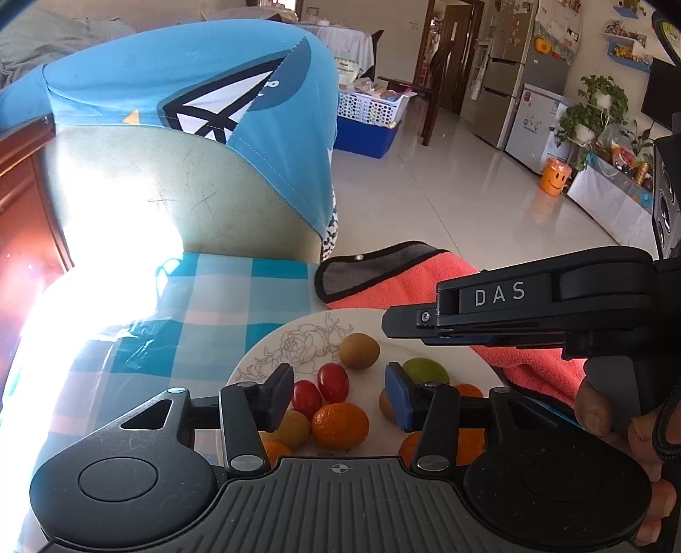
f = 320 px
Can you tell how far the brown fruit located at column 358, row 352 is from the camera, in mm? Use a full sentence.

From where the picture was taken, the brown fruit located at column 358, row 352 is about 224 millimeters away.

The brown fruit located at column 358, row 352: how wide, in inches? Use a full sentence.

For the brown fruit located at column 358, row 352, the width is 1.2 inches.

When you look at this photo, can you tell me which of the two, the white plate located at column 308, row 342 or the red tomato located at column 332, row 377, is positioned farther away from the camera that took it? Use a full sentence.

Seen from the camera, of the white plate located at column 308, row 342 and the red tomato located at column 332, row 377 the further one is the white plate.

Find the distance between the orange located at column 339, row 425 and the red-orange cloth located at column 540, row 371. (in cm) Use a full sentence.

The distance from the orange located at column 339, row 425 to the red-orange cloth located at column 540, row 371 is 17.1 centimeters.

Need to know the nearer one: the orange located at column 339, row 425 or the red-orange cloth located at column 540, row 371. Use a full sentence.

Comparing how far the orange located at column 339, row 425 and the red-orange cloth located at column 540, row 371 are from the camera, the nearer is the orange.

